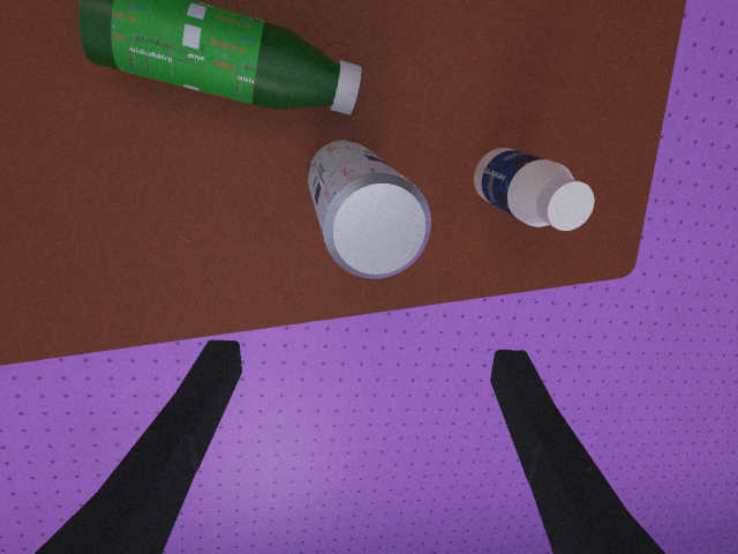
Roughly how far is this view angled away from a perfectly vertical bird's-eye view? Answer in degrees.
25
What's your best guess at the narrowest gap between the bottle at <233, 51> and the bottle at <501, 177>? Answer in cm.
11.0
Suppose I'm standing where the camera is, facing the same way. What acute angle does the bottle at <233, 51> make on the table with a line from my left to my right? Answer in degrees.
14
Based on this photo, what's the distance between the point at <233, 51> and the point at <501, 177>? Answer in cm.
18.6
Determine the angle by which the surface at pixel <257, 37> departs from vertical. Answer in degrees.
56
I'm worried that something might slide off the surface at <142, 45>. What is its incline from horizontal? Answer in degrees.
17
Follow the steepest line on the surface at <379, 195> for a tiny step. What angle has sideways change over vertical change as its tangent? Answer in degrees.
90
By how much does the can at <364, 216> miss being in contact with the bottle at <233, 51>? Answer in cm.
1.8
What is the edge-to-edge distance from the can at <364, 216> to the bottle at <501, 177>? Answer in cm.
7.6
